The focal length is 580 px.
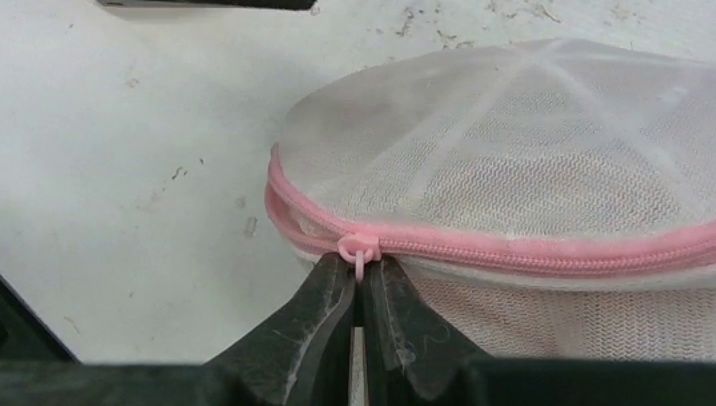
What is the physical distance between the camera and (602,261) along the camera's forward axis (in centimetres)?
12.5

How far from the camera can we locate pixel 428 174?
146 mm

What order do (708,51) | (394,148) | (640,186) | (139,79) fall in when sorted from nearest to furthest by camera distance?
1. (640,186)
2. (394,148)
3. (708,51)
4. (139,79)

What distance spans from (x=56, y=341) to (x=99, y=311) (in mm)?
28

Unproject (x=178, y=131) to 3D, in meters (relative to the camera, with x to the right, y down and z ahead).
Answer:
(-0.108, -0.043, 0.350)

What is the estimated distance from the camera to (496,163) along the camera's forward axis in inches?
5.66

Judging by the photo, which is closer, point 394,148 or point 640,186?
point 640,186

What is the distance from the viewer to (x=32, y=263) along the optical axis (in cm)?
33.9

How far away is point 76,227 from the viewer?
1.118ft

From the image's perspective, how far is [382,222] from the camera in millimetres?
139

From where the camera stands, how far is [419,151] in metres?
0.150

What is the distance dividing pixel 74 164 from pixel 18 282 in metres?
0.077

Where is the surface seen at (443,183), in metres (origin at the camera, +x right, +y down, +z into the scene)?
(0.021, -0.005, 0.144)

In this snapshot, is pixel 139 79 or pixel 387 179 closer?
pixel 387 179

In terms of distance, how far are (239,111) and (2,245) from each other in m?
0.165

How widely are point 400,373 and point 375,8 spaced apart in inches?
12.20

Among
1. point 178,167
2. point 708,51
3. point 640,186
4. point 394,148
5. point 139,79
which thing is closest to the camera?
point 640,186

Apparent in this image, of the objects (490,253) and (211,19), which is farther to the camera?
(211,19)

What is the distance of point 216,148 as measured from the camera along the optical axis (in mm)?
338

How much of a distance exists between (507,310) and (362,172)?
0.163ft

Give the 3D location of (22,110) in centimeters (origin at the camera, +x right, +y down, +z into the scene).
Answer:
(-22.8, -6.3, 39.4)

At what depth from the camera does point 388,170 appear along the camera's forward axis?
0.148 m

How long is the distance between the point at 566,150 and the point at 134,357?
24.6cm
